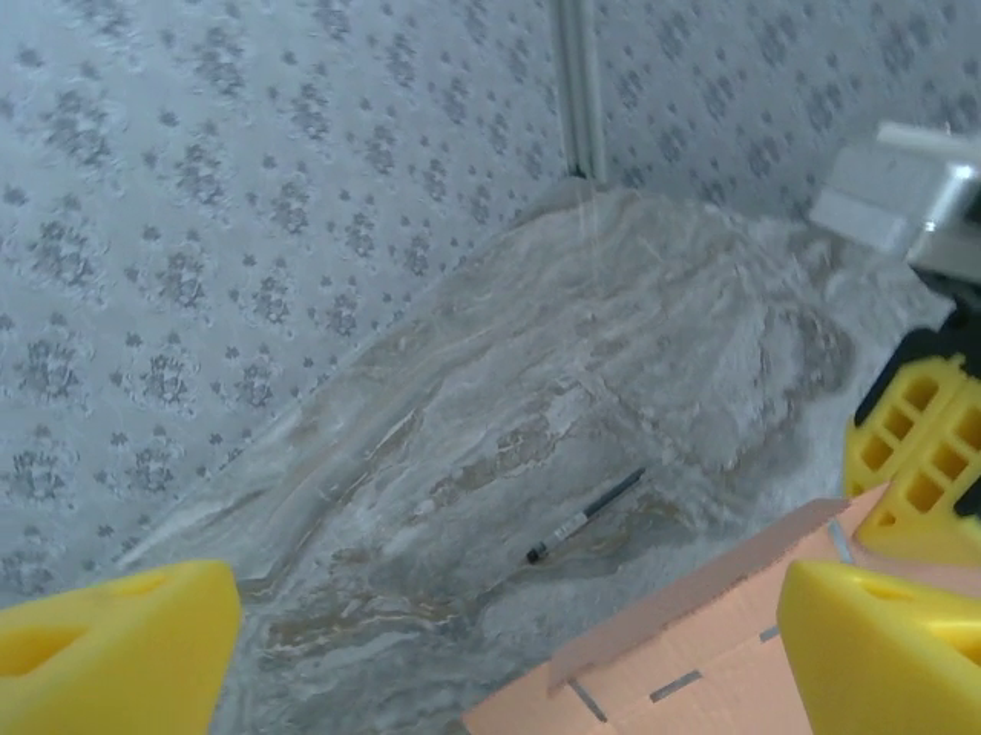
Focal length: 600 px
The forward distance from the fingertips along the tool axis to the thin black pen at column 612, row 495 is 30.6 cm.
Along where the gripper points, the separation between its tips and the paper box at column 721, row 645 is 7.0 cm.
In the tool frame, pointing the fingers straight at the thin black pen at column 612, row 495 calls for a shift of 8.3 cm to the right and 21.4 cm down.
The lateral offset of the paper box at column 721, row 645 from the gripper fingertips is 7.1 cm to the right.
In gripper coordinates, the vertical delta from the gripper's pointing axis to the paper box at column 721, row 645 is 9.5 cm down.
